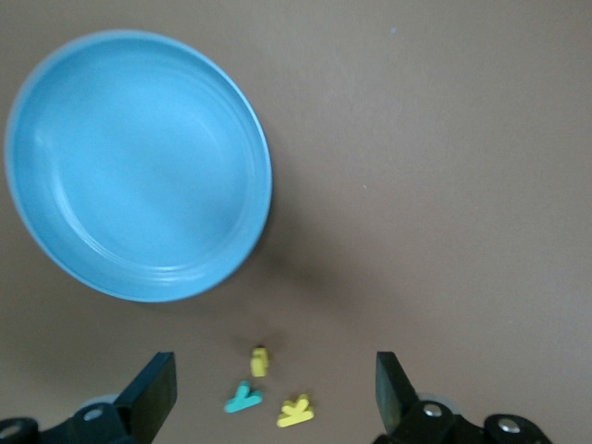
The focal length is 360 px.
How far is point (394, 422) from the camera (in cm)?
12.0
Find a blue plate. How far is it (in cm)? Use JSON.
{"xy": [139, 166], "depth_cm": 28.5}
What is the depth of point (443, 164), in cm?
28.5
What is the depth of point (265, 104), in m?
0.279
